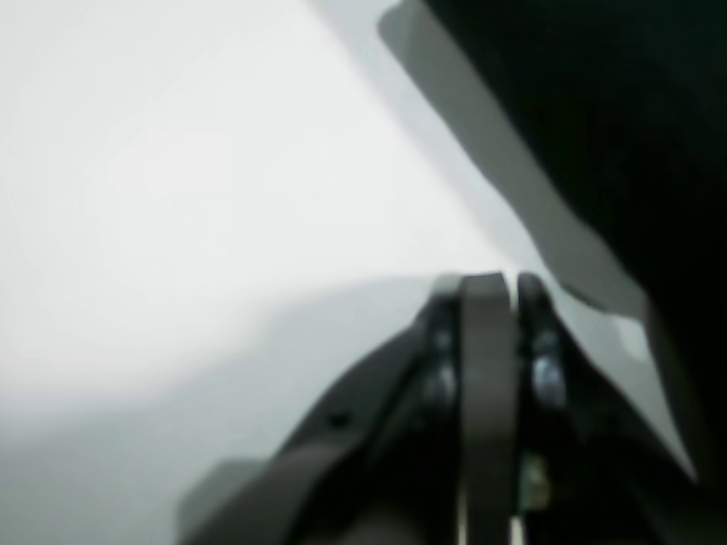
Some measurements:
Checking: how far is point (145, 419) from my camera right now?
Approx. 12.5 centimetres.
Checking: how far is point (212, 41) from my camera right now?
Approx. 12.5 centimetres.
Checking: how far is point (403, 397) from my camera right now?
Approx. 9.0 centimetres.
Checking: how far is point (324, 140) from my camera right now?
Approx. 12.2 centimetres.
